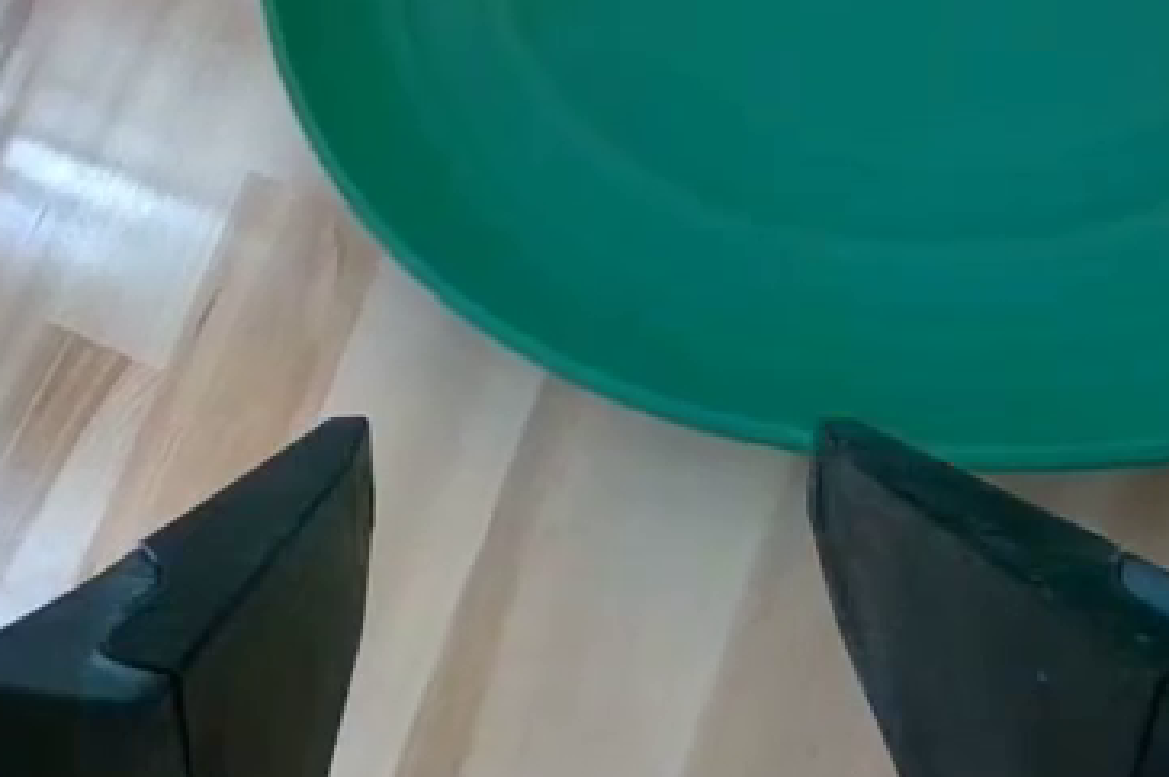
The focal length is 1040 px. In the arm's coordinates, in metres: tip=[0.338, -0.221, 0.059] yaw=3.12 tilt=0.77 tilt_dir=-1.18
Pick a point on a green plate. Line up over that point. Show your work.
Green plate: at (900, 40)
Spot straight below the gripper: (717, 530)
Offset right in the picture ≈ 0.038 m
Offset up in the picture ≈ 0.079 m
Picture right, in the arm's axes = (cos(yaw), sin(yaw)) = (cos(3.12), sin(3.12)) = (-1.000, 0.022)
Picture up, in the arm's axes = (-sin(yaw), cos(yaw)) = (-0.022, -1.000)
Move = offset right · picture right + offset up · picture up = 0.038 · (-1.000, 0.022) + 0.079 · (-0.022, -1.000) = (-0.040, -0.078) m
Goal = tip + move = (0.338, -0.221) + (-0.040, -0.078) = (0.298, -0.299) m
Distance to move = √((-0.040)² + (-0.078)²) = 0.088 m
Lined up before moving (within 0.02 m)? 0.088 ≥ 0.02, so no
